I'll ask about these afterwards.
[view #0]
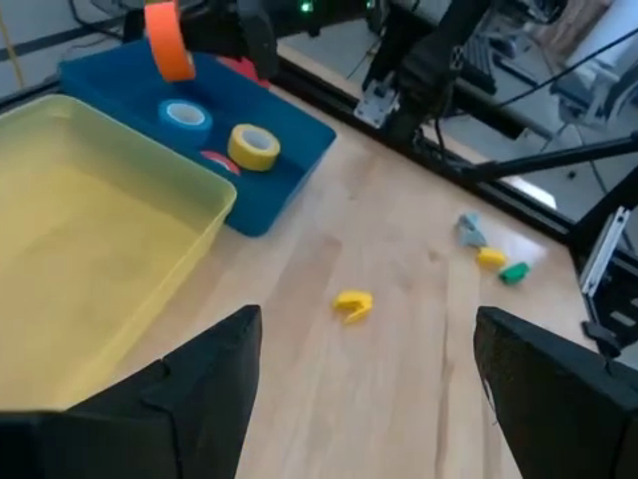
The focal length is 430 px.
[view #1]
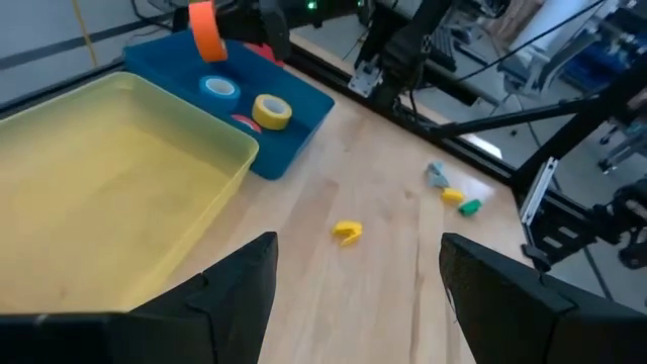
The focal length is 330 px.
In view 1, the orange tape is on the left.
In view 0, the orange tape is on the left.
